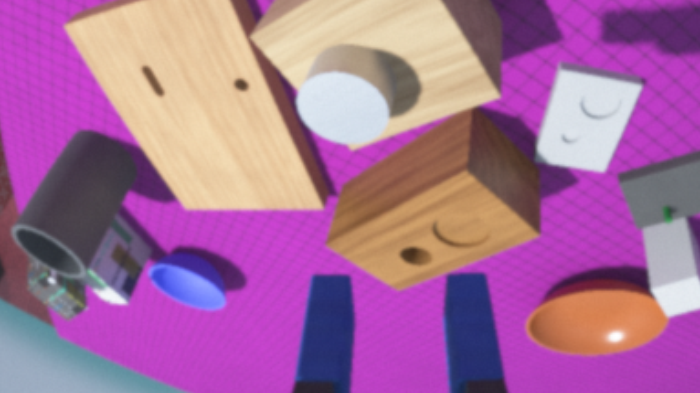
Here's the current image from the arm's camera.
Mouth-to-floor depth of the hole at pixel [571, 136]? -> 3 mm
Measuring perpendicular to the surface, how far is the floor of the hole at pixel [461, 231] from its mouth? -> 4 mm
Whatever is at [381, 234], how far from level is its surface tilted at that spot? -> 0°
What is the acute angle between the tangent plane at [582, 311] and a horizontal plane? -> 2°
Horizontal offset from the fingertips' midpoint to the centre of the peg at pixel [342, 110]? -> 40 mm
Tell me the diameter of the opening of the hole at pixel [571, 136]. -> 11 mm
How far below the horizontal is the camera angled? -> 38°
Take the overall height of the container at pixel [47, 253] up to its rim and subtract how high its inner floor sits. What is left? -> 90 mm
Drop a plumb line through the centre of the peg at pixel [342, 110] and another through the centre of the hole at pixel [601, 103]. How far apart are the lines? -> 124 mm
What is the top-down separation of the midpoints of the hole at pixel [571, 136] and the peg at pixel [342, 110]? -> 125 mm
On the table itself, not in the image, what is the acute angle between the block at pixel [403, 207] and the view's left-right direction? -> 50°
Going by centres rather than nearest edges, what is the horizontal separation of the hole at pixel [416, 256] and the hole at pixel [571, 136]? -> 108 mm
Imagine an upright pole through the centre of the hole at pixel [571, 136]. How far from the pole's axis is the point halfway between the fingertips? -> 109 mm
